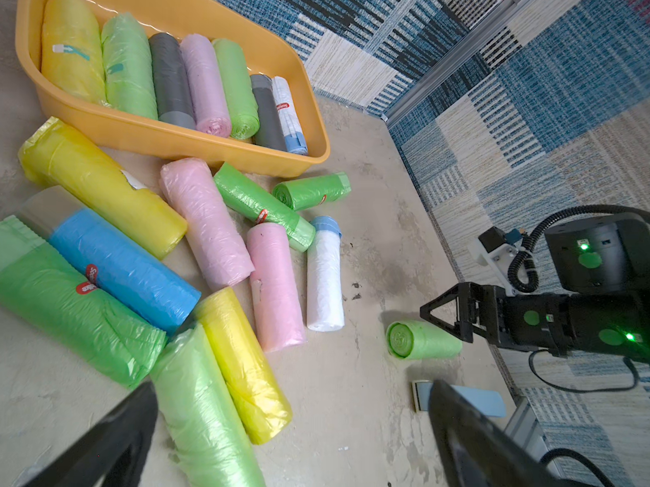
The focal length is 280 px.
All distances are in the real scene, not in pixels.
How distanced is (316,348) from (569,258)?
0.279 m

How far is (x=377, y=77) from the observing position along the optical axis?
673mm

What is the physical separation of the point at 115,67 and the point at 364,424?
475 mm

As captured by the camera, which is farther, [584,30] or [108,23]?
[584,30]

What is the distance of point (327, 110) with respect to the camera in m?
0.606

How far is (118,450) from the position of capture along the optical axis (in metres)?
0.070

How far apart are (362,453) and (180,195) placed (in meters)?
0.343

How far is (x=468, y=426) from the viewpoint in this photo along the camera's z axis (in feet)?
0.266

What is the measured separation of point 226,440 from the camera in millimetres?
209

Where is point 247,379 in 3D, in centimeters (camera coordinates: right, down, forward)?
(-7.0, 11.3, 24.3)

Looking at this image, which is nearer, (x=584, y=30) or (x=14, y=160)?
(x=14, y=160)

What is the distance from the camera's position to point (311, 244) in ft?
1.245

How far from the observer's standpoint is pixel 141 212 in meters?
0.231

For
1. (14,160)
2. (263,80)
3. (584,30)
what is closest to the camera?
(14,160)

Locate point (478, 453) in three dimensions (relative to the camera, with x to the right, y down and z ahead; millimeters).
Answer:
(39, 50, 77)

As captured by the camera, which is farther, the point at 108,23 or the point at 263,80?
the point at 263,80

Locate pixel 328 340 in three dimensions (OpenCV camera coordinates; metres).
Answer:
(0.002, 0.118, 0.369)

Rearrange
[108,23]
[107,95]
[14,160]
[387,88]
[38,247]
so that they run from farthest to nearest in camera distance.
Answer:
1. [387,88]
2. [108,23]
3. [107,95]
4. [14,160]
5. [38,247]

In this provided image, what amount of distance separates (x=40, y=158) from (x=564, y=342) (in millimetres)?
538

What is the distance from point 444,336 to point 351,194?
0.271 meters

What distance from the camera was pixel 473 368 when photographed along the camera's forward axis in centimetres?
56.9

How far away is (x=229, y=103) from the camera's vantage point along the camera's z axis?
0.357 meters

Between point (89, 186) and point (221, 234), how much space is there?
117 mm
